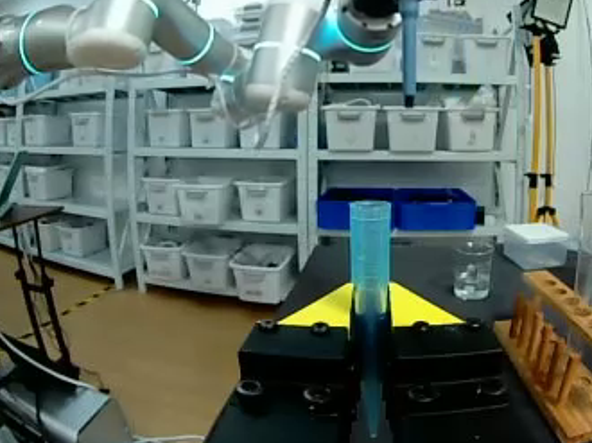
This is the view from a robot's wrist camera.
- Has the test tube at pixel (x=370, y=269) got more than 0.2m of space between it and the camera?
= no
- Work out how far point (x=383, y=22) is from the camera's viewpoint. In metres, please. A rough figure will do. Digits only.
= 0.4
- How far is point (x=567, y=34) from the test tube at pixel (x=370, y=269) (metres)? A rough figure will do. Digits only.
= 3.0
- If I'm looking through this camera, how far away is point (x=483, y=54) (metres)? A rough figure will do. Digits only.
= 1.7
- what's the real distance point (x=483, y=54) to point (x=234, y=320)
In metres, please. A rough figure will do. Digits only.
= 2.0
- what is distance of point (x=302, y=142) to the camera
In metres, please. A rough figure will do. Digits only.
= 2.0
